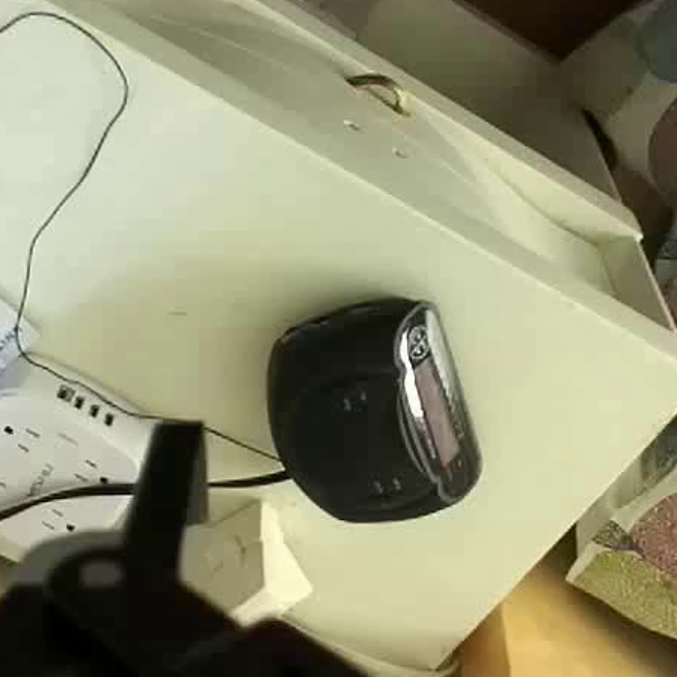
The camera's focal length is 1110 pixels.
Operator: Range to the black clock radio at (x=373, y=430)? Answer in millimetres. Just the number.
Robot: 605
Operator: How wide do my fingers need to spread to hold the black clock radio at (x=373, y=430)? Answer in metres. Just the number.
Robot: 0.106
